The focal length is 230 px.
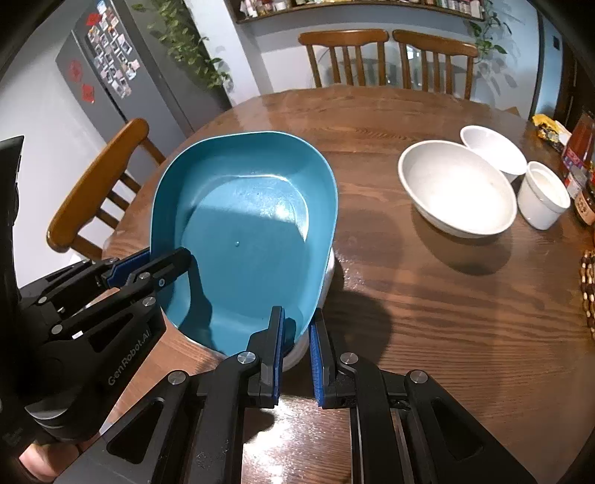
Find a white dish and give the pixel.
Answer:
[327,276]

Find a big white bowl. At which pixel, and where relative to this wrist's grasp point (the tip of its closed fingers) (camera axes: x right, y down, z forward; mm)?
(457, 190), offset (195, -115, 89)

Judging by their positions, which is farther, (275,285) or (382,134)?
(382,134)

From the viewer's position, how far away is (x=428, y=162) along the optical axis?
219 millimetres

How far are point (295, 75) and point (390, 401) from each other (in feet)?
4.92

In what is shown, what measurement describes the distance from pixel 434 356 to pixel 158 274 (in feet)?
0.70

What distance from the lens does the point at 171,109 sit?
84.5 centimetres

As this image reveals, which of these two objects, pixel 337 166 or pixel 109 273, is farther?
pixel 337 166

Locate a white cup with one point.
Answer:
[543,197]

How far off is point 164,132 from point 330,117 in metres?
1.05

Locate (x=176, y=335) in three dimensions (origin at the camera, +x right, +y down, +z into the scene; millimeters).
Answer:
(-133, 89, 221)

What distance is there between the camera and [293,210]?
135 millimetres

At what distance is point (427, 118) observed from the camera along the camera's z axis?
32.4 centimetres

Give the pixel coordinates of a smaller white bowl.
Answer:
(495, 149)

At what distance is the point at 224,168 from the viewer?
143 mm

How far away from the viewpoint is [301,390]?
0.557 ft

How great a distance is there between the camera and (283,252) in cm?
13.3

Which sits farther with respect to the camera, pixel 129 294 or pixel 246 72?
pixel 246 72

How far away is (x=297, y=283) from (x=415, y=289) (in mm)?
128

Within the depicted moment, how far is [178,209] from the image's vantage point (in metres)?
0.15

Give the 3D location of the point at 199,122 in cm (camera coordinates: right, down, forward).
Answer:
(-53.6, -74.1, 104.4)
